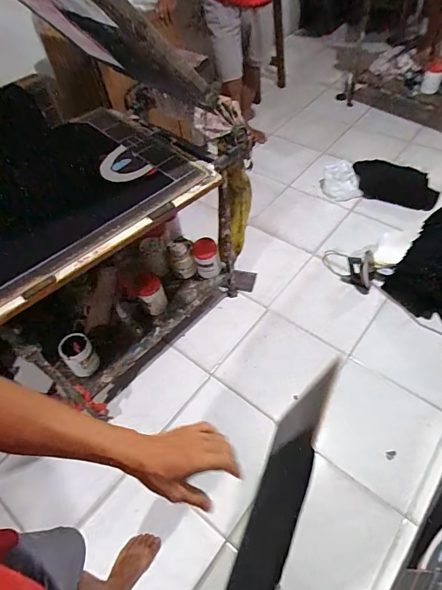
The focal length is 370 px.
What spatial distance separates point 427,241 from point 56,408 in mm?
1735

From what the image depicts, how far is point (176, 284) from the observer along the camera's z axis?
1648mm

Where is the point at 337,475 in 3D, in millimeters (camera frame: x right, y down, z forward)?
(419, 649, 1345)

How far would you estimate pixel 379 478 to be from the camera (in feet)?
4.266

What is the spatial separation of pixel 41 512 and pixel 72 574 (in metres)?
0.701

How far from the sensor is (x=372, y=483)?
4.249ft

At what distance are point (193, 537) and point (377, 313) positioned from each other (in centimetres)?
116.3

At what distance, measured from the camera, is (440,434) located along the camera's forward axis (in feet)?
4.375

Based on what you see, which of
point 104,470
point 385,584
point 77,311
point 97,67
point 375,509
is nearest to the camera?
point 385,584

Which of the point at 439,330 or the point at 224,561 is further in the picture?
the point at 439,330

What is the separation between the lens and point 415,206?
1982mm

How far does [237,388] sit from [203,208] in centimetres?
122.3

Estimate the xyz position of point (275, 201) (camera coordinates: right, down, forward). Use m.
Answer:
(0.327, -0.561, 2.259)

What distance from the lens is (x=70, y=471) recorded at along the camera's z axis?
1408 mm

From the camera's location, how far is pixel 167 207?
3.448 ft

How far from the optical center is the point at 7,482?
137.1 centimetres

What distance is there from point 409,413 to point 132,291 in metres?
1.166

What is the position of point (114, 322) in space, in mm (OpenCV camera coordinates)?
(-435, 111, 1519)

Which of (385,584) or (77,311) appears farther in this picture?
(77,311)

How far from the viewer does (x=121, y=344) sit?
1.495 m

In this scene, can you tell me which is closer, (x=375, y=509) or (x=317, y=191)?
(x=375, y=509)

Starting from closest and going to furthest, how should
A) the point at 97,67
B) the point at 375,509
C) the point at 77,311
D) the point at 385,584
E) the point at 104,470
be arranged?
1. the point at 385,584
2. the point at 375,509
3. the point at 104,470
4. the point at 77,311
5. the point at 97,67

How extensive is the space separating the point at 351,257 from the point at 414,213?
1.608 feet
